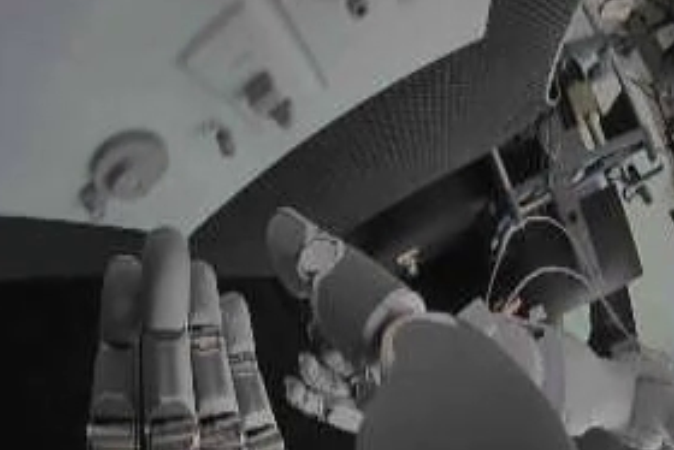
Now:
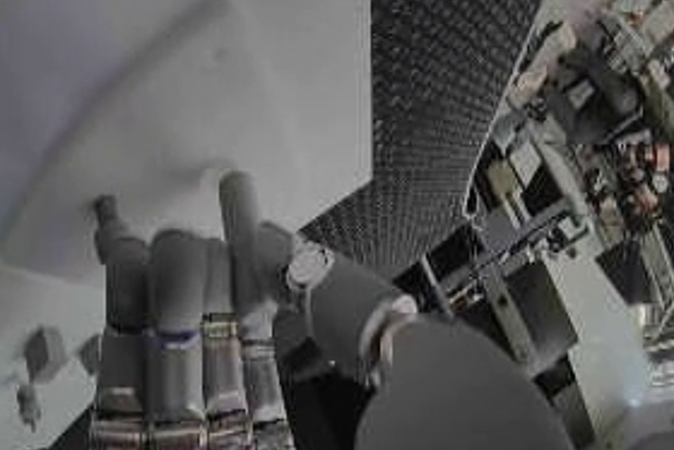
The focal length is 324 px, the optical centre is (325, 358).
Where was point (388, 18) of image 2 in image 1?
out of view
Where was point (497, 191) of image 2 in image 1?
[575, 111]
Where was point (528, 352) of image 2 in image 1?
[593, 274]
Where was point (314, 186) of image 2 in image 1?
[446, 29]
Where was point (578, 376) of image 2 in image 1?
[639, 329]
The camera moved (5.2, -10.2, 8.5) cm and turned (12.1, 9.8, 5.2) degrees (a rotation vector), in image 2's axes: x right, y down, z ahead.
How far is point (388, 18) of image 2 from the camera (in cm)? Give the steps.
Match in image 1: out of view, so can't triangulate
Depth by eye ≈ 11.1 cm
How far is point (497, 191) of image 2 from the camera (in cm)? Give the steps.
Match in image 1: (575, 111)
Lens distortion: too large to triangulate
Depth by eye ≈ 111.0 cm
